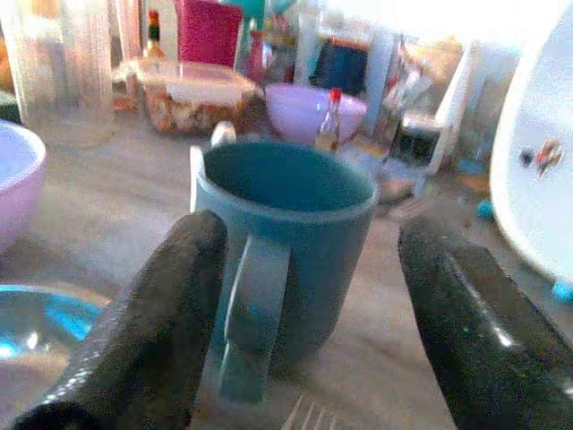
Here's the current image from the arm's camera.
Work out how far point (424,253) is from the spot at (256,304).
0.049 m
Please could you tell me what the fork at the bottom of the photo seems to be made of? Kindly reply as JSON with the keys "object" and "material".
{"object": "fork", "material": "metal"}
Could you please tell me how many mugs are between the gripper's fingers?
There is one mug between the gripper's fingers.
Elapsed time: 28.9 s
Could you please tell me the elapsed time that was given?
28.9 s
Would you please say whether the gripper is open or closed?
The gripper is open.
